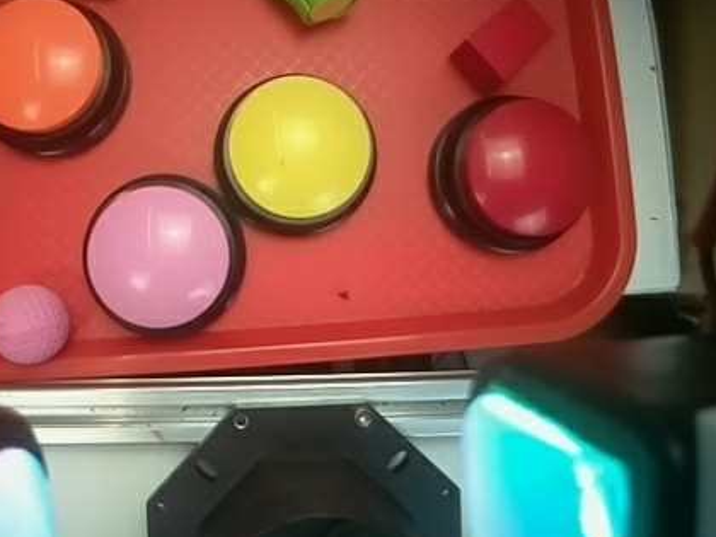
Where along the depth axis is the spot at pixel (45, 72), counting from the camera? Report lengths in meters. 0.249m
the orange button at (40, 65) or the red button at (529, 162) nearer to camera The orange button
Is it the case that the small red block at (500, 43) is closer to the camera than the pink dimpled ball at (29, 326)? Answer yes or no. No
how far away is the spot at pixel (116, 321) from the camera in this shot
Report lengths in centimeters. 26.6cm
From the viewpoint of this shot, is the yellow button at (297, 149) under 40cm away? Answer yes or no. Yes
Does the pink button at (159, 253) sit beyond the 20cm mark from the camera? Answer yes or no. Yes
